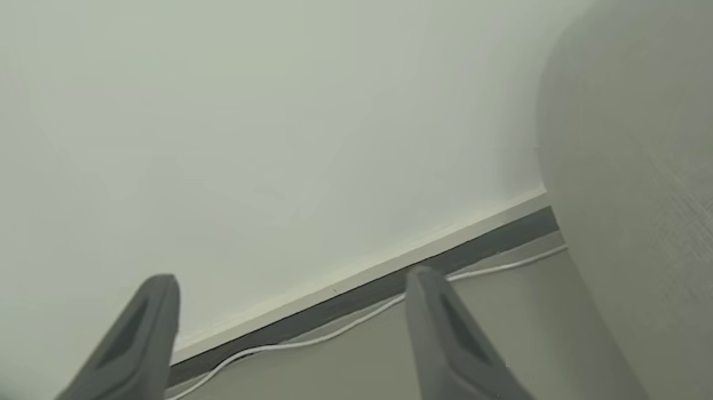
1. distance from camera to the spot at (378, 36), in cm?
60.3 centimetres
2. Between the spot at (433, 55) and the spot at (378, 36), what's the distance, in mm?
64 millimetres
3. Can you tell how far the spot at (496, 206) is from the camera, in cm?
76.0 centimetres
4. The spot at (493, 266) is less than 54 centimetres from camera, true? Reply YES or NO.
NO
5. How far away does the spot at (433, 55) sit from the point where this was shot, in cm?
62.3 centimetres
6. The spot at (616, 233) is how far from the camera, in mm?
353 millimetres
